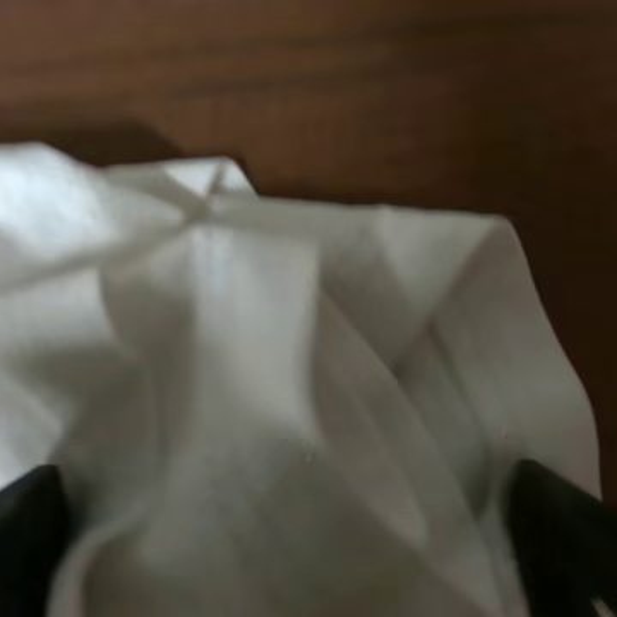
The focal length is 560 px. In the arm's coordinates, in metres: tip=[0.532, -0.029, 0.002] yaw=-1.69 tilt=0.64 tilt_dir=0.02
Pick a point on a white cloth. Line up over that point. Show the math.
White cloth: at (275, 362)
Going straight down, the gripper lands at: (281, 510)
Offset right in the picture: about 0.000 m
Offset up in the picture: about 0.024 m
Picture right, in the arm's axes = (cos(yaw), sin(yaw)) = (cos(-1.69), sin(-1.69)) = (-0.119, -0.993)
Picture up, in the arm's axes = (-sin(yaw), cos(yaw)) = (0.993, -0.119)
Move = offset right * picture right + offset up * picture up = 0.000 * (-0.119, -0.993) + 0.024 * (0.993, -0.119) = (0.024, -0.003) m
Target = tip + move = (0.532, -0.029) + (0.024, -0.003) = (0.556, -0.032) m
Length of the move = sqrt(0.024^2 + (-0.003)^2) = 0.024 m
Lined up before the move (within 0.02 m)? 0.024 >= 0.02, so no
